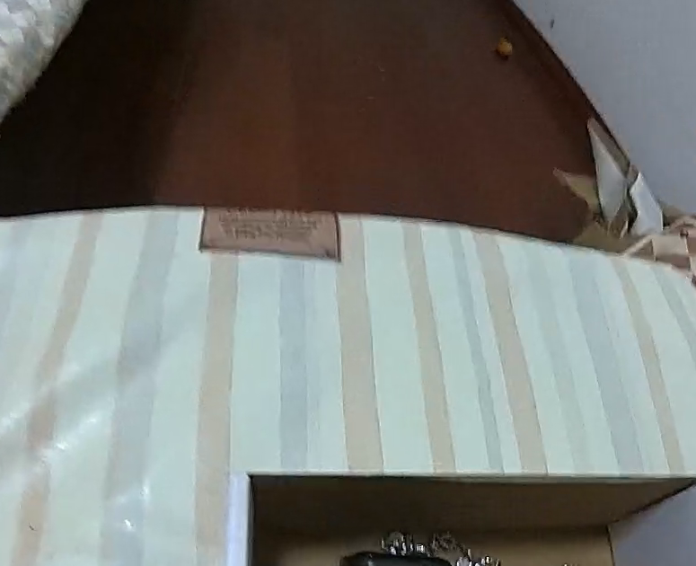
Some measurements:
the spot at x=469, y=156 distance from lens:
1.146 meters
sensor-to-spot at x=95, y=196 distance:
0.905 meters
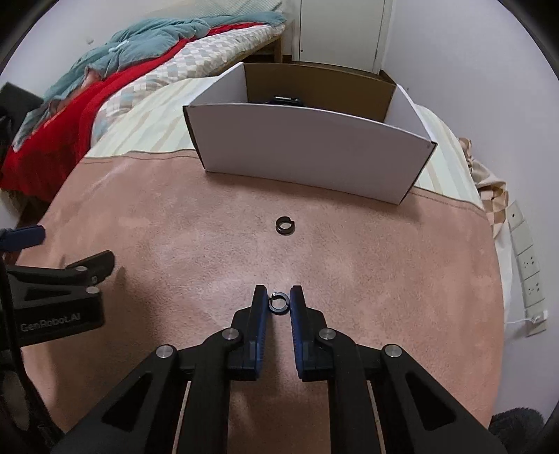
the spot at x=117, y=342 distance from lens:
0.107 meters
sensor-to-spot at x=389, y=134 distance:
0.114 meters
